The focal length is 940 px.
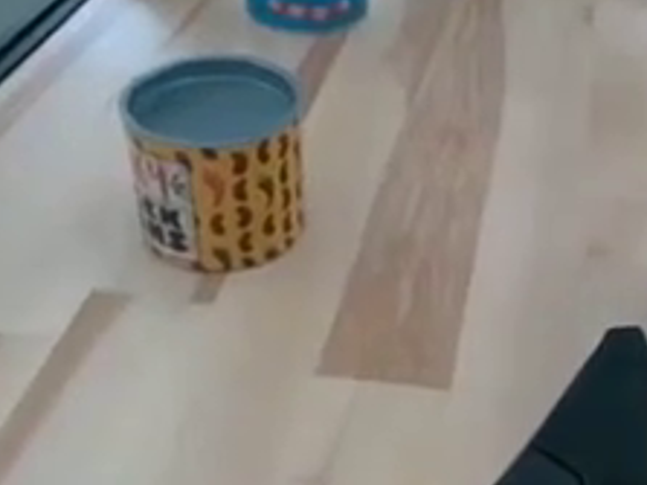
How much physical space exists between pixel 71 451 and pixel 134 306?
0.217 feet

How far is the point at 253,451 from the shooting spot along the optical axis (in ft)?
1.04

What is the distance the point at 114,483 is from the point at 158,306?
3.06 inches

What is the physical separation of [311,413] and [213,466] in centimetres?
3.6

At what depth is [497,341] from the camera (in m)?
0.35

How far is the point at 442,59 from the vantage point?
1.669ft

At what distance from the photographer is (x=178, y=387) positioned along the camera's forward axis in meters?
0.34

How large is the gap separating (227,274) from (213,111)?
6.3 cm

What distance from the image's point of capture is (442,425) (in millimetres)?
320

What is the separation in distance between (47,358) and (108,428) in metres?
0.04

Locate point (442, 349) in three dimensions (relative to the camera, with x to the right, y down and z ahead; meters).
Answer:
(0.045, 0.040, 0.346)

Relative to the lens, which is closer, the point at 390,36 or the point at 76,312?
the point at 76,312

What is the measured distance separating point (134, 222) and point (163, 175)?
54 millimetres

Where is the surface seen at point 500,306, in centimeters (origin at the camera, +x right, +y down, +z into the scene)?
(6.9, 2.5, 36.1)

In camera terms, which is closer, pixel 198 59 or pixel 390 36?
pixel 198 59

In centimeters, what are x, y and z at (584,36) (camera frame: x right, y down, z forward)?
(15.2, -12.0, 52.6)

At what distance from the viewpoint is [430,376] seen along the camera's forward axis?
1.104 ft

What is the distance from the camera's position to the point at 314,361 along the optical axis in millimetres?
346

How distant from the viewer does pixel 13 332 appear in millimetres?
364

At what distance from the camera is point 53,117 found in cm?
47.0
